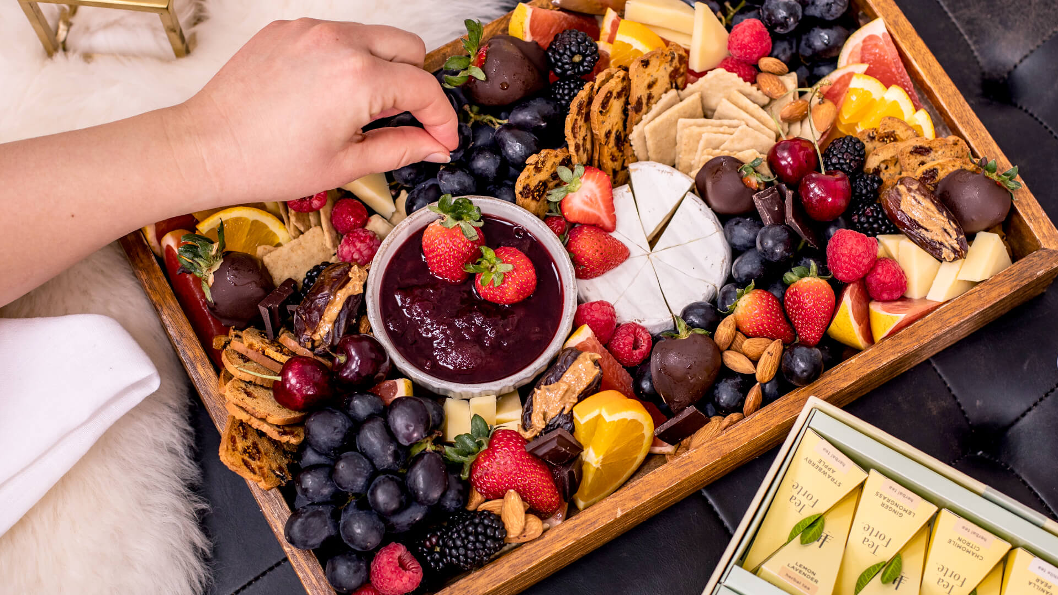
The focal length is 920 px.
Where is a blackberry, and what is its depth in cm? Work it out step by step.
Pixel: (463, 542)
Opposite edges: (419, 559), (503, 526)
Apparent size = sqrt((503 - 419)**2 + (559 - 526)**2) = 90 px
Actual size ~ 4.0 cm
Depth = focal length * actual size / apparent size = 920 * 4.0 / 90 = 40.9 cm
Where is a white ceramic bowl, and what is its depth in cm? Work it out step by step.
Pixel: (496, 212)
Opposite edges: (368, 315), (573, 281)
Apparent size = sqrt((573 - 368)**2 + (315 - 281)**2) = 208 px
Actual size ~ 10.2 cm
Depth = focal length * actual size / apparent size = 920 * 10.2 / 208 = 45.1 cm
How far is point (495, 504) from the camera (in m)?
0.41
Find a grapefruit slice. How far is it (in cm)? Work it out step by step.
Pixel: (877, 56)
Opposite edges: (853, 32), (920, 101)
Apparent size = sqrt((920 - 853)**2 + (101 - 32)**2) = 96 px
Actual size ~ 5.2 cm
Depth = focal length * actual size / apparent size = 920 * 5.2 / 96 = 49.8 cm
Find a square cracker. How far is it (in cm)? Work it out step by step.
Pixel: (720, 90)
Opposite edges: (682, 90), (768, 97)
Apparent size = sqrt((768 - 682)**2 + (97 - 90)**2) = 86 px
Actual size ~ 4.6 cm
Depth = focal length * actual size / apparent size = 920 * 4.6 / 86 = 49.2 cm
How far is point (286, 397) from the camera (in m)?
0.41
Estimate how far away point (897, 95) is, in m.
0.48
